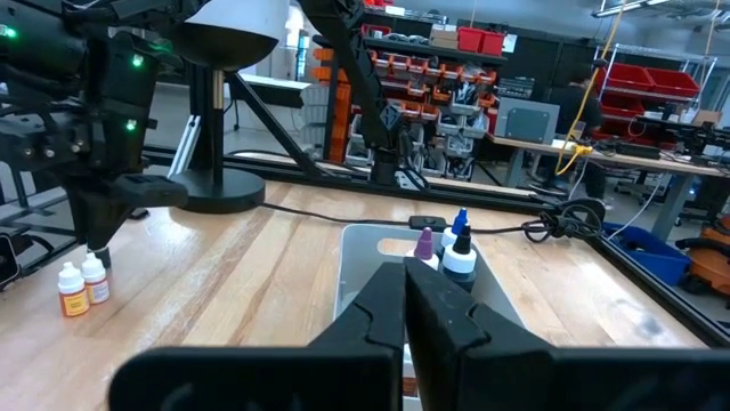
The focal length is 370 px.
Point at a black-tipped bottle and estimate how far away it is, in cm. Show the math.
Position in the image: (460, 256)
Opposite edges: (444, 257), (476, 257)
Span in pixels = 476 - 444 = 32 px
Physical span ~ 2.7 cm
Depth = focal length * physical span / span in pixels = 370 * 2.7 / 32 = 31.2 cm
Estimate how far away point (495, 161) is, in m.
2.53
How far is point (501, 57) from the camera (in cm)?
206.5
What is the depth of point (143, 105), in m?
0.34
